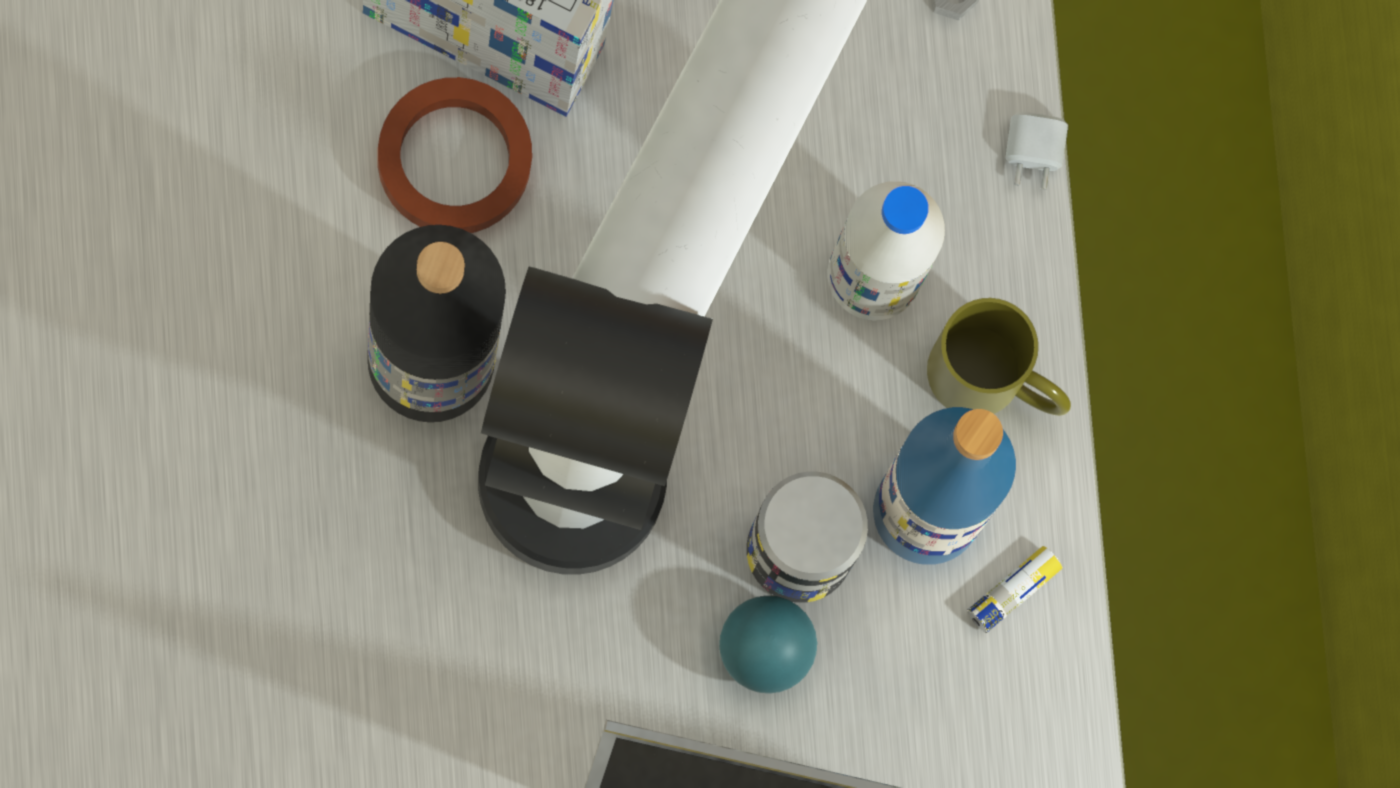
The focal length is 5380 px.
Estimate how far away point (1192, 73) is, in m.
4.771
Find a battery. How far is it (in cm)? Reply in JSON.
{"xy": [1014, 589], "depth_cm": 369.5}
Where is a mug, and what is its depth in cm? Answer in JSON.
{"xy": [990, 360], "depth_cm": 374.2}
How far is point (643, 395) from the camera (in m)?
2.948
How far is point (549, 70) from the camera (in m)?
3.660
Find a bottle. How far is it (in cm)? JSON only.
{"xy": [434, 322], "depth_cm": 345.5}
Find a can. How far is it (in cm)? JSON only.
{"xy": [806, 536], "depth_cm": 360.2}
